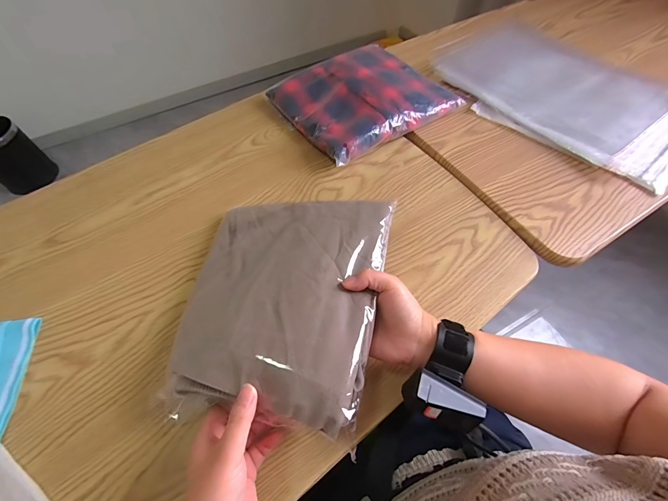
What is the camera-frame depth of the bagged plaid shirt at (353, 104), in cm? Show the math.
Edges: (266, 92), (463, 103)
Real span across the line of sight: about 36.6 cm
Span in pixels = sqrt((463 - 266)^2 + (103 - 92)^2) = 197 px
Focal length: about 320 px
Depth = focal length * real span / span in pixels = 320 * 36.6 / 197 = 59.5 cm
